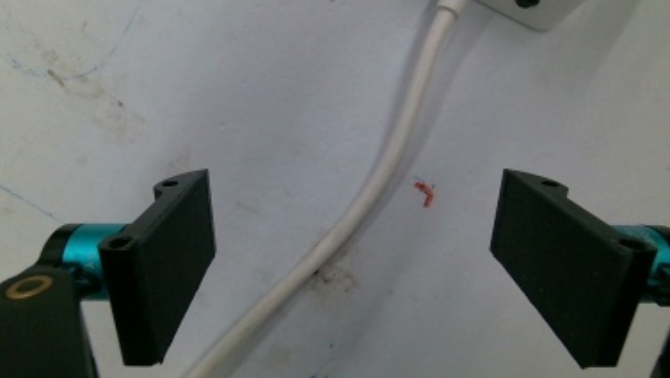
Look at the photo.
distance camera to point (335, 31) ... 17 centimetres
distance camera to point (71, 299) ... 6 centimetres
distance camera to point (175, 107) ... 17 centimetres
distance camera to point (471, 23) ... 17 centimetres
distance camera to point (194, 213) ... 10 centimetres
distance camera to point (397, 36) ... 17 centimetres
